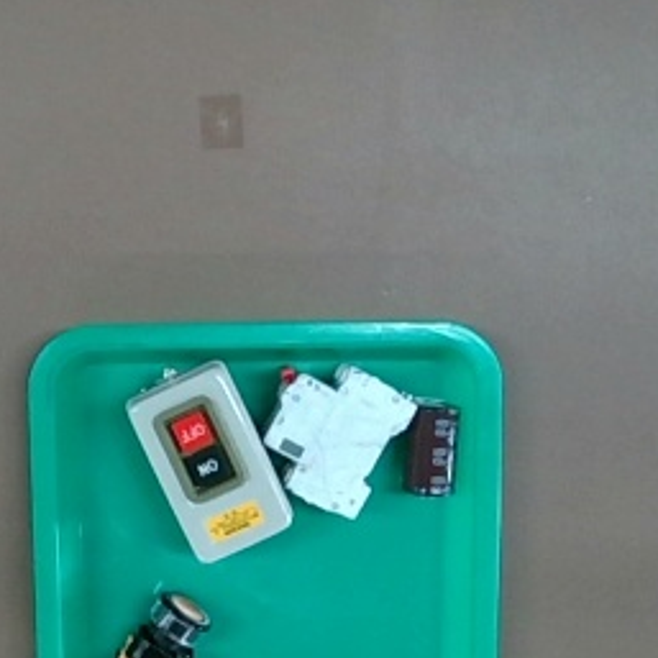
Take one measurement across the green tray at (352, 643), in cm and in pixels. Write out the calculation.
Physical span: about 26.3 cm
Opposite edges: (37, 605), (497, 605)
Apparent span = 497 - 37 = 460 px
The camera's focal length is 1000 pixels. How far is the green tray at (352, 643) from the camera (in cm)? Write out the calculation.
Depth = focal length * physical span / apparent span = 1000 * 26.3 / 460 = 57.2 cm
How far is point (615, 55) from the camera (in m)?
0.557
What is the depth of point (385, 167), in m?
0.563
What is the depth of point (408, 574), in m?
0.587
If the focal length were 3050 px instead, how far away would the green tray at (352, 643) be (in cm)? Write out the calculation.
Depth = focal length * physical span / apparent span = 3050 * 26.3 / 460 = 174.4 cm
